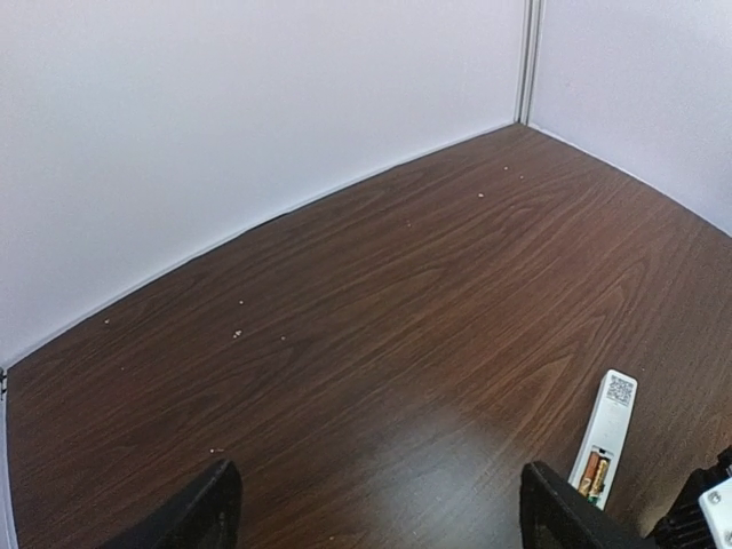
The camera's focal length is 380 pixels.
distance camera to the small printed square label at (620,389)	12.3 inches
pixel (479,507) z-depth	10.8 inches
pixel (555,315) depth value	16.1 inches
Euclidean the small printed square label at (620,389)–pixel (605,342)	3.0 inches
